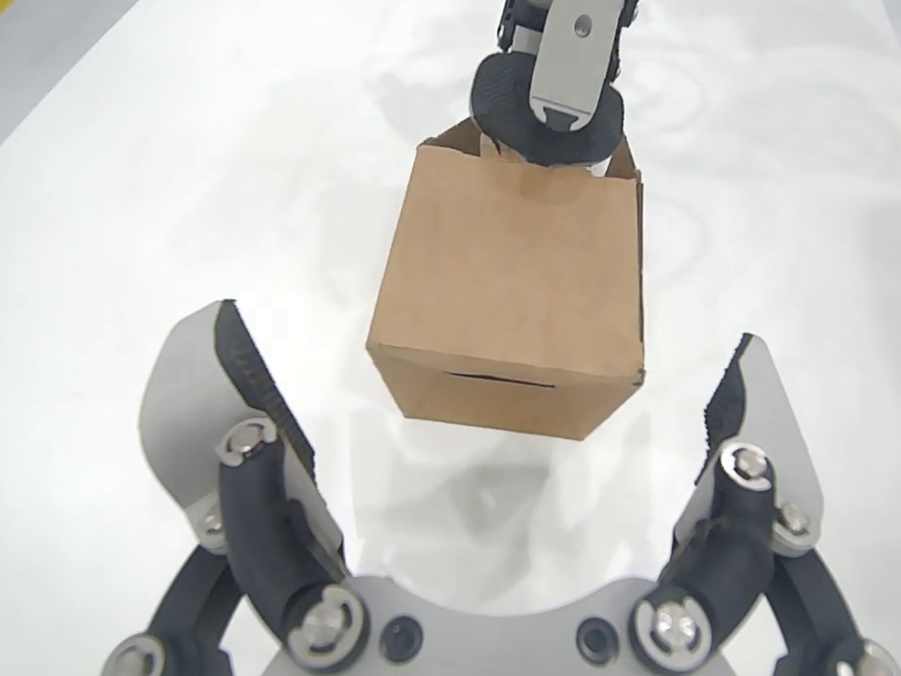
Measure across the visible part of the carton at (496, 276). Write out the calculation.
True size ≈ 7.9 cm
Opposite edges: (387, 264), (642, 293)
Apparent size = √((642 - 387)² + (293 - 264)²) = 257 px
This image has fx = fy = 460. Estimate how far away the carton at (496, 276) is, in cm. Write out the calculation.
Distance from the camera = focal length × true size / apparent size = 460 × 7.9 / 257 = 14.1 cm
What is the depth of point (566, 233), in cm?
15.1
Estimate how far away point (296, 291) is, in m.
0.222
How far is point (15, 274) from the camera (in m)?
0.212
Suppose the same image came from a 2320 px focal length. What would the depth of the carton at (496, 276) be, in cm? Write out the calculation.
Distance from the camera = focal length × true size / apparent size = 2320 × 7.9 / 257 = 71.3 cm
